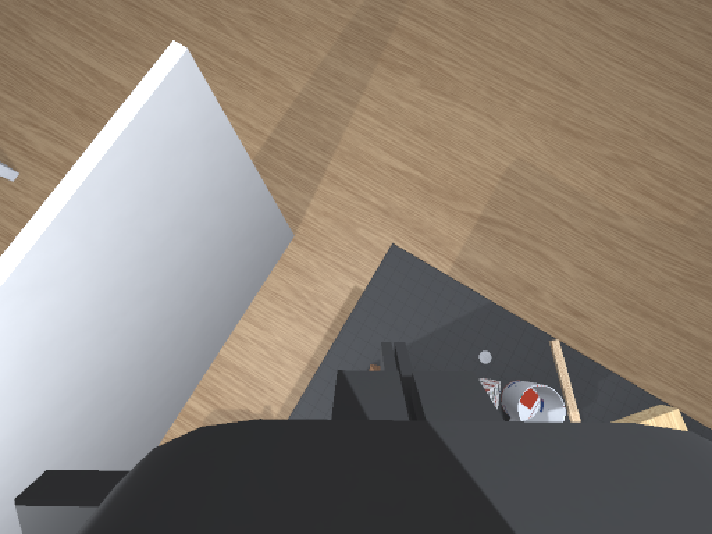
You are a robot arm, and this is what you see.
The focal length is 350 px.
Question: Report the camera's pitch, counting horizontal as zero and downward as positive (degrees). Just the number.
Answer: 80

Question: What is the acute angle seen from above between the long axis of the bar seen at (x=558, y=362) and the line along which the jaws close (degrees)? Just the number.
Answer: 79

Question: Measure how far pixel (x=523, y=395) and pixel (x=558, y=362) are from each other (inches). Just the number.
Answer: 3

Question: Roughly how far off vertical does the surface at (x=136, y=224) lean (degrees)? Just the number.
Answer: 0

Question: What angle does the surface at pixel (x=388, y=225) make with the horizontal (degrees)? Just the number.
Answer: 0

